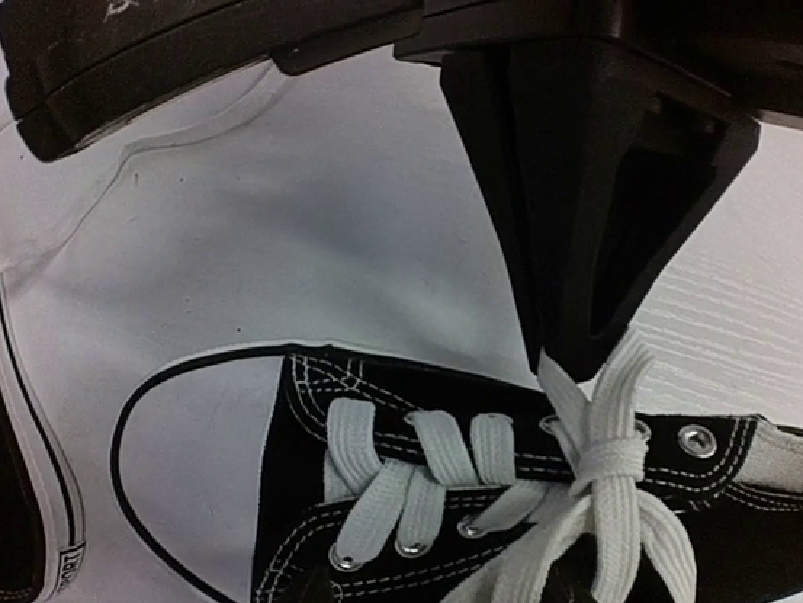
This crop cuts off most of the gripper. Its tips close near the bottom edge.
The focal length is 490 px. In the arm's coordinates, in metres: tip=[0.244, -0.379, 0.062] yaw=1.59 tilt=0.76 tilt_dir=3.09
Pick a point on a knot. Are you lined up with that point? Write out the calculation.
Knot: at (616, 458)
Where the gripper would land if lowered vertically: (436, 573)
Offset right in the picture ≈ 0.036 m
Offset up in the picture ≈ 0.027 m
Picture right, in the arm's axes = (cos(yaw), sin(yaw)) = (cos(1.59), sin(1.59)) = (-0.019, 1.000)
Picture up, in the arm's axes = (-sin(yaw), cos(yaw)) = (-1.000, -0.019)
Move = offset right × picture right + offset up × picture up = 0.036 × (-0.019, 1.000) + 0.027 × (-1.000, -0.019) = (-0.028, 0.035) m
Goal = tip + move = (0.244, -0.379) + (-0.028, 0.035) = (0.216, -0.344) m
Length of the move = √((-0.028)² + 0.035²) = 0.045 m
Lined up (within 0.02 m)? 0.045 ≥ 0.02, so no
